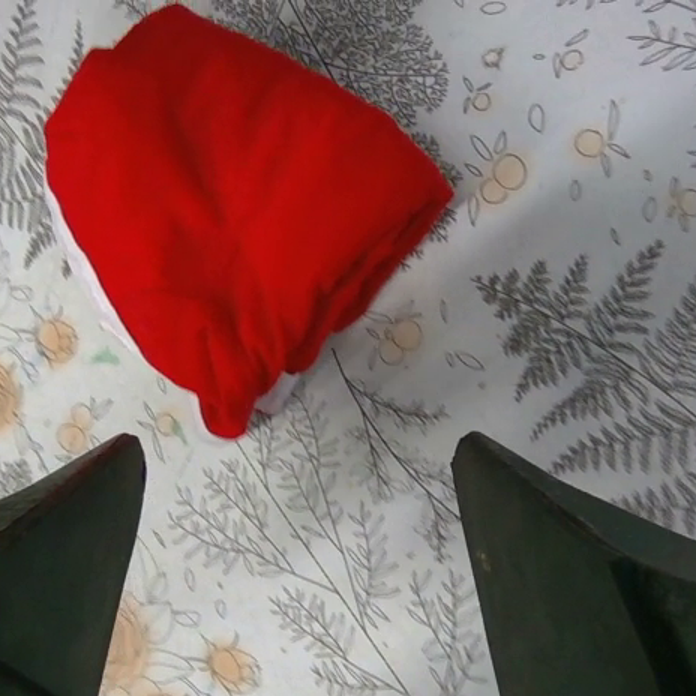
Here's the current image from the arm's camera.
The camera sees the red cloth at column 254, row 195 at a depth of 0.18m.
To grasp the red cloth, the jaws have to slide left.
